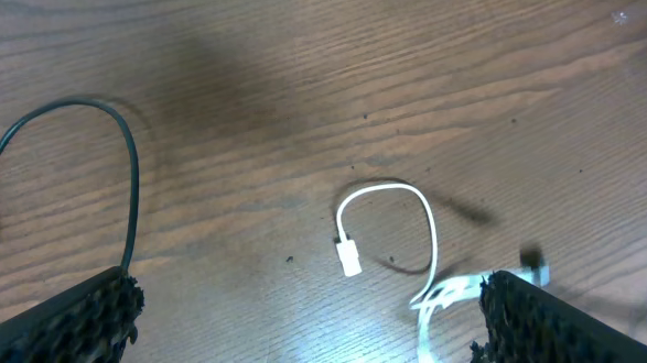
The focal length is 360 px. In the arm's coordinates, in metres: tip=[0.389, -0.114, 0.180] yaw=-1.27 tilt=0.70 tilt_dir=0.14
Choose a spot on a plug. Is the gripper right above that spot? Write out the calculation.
Plug: at (346, 246)
Where the gripper would land: (279, 265)
Gap right in the image ≈ 0.052 m
Gap up in the image ≈ 0.013 m
Image right, in the arm's axes = (cos(yaw), sin(yaw)) = (cos(-1.27), sin(-1.27)) = (0.296, -0.955)
Image up, in the arm's axes = (-sin(yaw), cos(yaw)) = (0.955, 0.296)
Move = gap right × image right + gap up × image up = 0.052 × (0.296, -0.955) + 0.013 × (0.955, 0.296) = (0.028, -0.046) m
New position = tip + move = (0.389, -0.114) + (0.028, -0.046) = (0.417, -0.160) m
Length of the move = √(0.028² + (-0.046)²) = 0.054 m
Lined up (within 0.02 m)? 0.054 ≥ 0.02, so no
